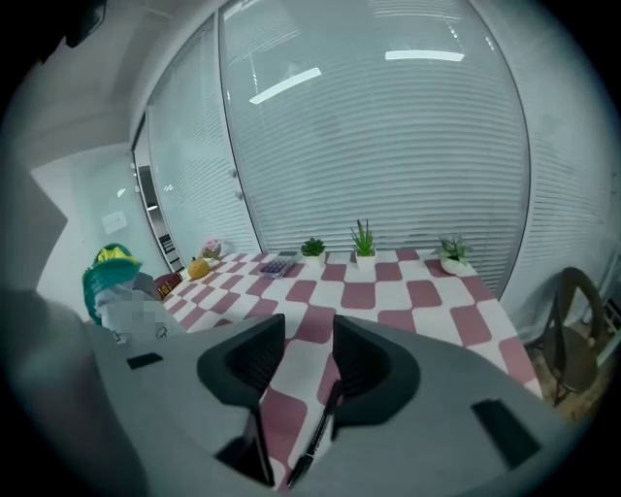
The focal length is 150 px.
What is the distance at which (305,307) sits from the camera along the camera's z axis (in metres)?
0.303

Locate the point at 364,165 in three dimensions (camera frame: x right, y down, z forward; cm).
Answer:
(15.4, -24.1, 39.2)

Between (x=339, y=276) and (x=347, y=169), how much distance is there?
319mm

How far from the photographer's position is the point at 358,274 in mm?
369

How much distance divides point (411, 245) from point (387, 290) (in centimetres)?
24.3

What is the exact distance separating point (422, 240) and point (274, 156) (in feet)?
1.924

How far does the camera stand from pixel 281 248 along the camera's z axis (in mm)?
636

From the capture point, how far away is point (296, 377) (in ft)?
0.559

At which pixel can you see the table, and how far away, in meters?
(427, 292), 0.253 meters

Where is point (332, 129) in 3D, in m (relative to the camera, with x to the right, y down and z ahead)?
(0.060, -0.354, 0.374)

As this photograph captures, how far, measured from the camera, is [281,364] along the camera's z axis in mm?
192

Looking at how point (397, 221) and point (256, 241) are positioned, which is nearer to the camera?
point (397, 221)

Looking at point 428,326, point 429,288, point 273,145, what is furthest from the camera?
point 273,145

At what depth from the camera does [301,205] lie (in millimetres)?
520

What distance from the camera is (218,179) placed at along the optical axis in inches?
23.54

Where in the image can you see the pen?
[319, 428]

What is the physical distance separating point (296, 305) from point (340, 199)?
0.346m

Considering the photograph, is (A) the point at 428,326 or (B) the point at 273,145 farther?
(B) the point at 273,145

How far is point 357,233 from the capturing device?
490mm
